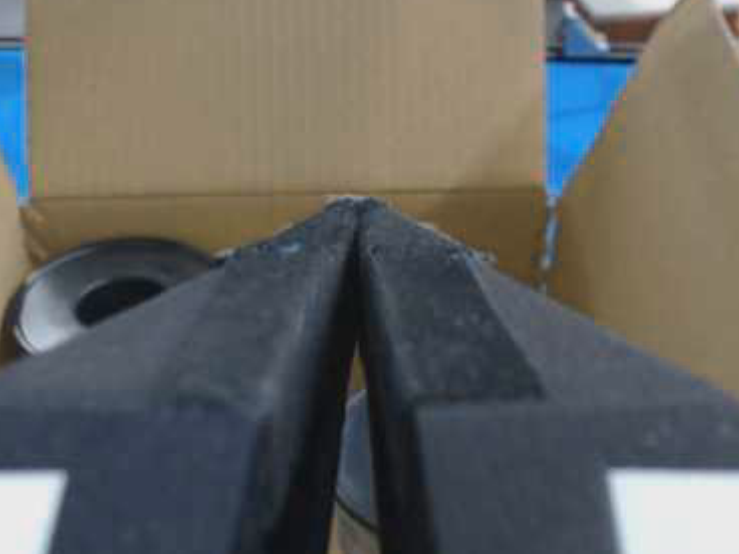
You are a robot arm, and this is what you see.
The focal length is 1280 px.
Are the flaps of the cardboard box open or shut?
The flaps are open.
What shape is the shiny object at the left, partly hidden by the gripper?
It is round, like a ring with a dark hole in the middle.
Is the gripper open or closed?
Closed, or very nearly so
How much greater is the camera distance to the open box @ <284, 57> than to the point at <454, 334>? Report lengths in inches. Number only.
15.0
